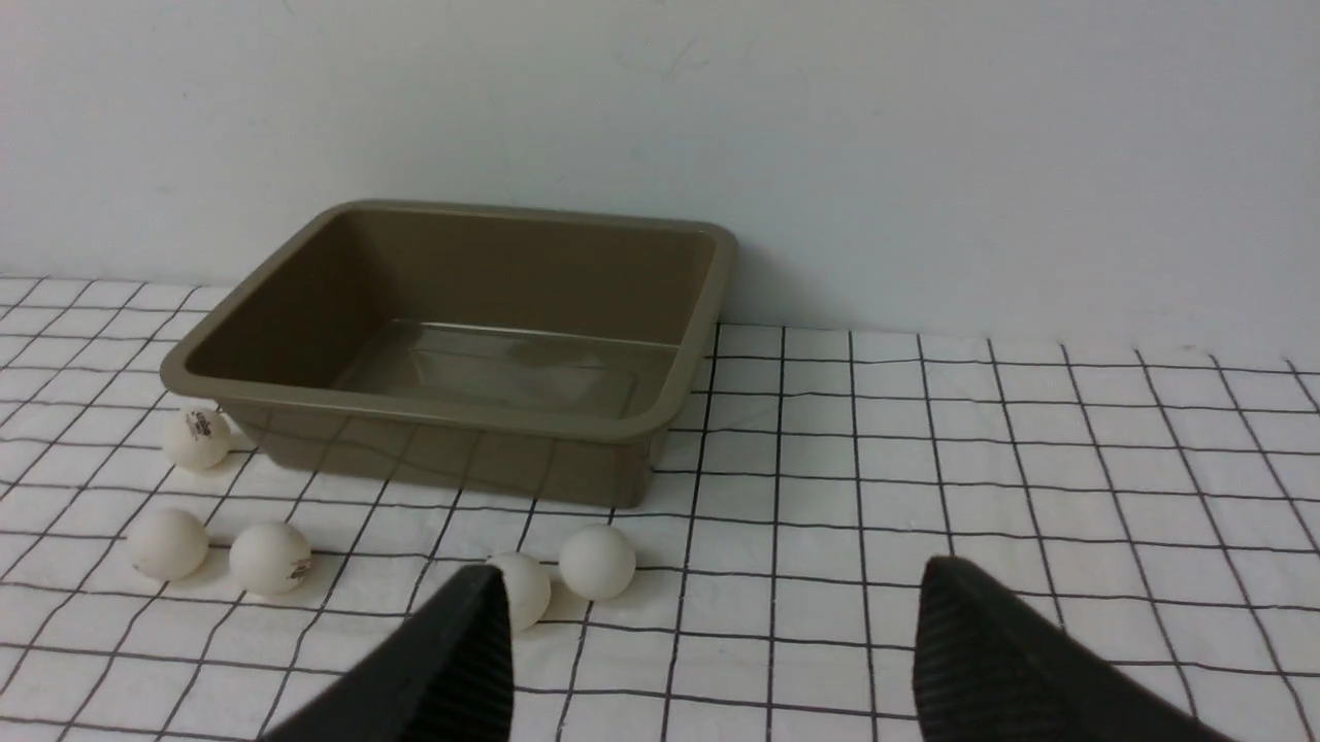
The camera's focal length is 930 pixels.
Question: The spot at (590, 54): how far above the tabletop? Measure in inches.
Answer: 7.8 inches

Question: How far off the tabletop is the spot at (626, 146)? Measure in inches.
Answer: 5.4 inches

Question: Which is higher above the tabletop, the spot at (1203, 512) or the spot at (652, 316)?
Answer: the spot at (652, 316)

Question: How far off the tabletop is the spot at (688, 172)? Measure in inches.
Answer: 4.7 inches

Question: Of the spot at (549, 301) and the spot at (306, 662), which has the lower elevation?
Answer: the spot at (306, 662)

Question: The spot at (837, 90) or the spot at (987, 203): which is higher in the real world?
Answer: the spot at (837, 90)

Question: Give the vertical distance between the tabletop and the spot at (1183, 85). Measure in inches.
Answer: 7.3 inches

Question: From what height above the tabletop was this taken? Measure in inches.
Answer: 15.5 inches

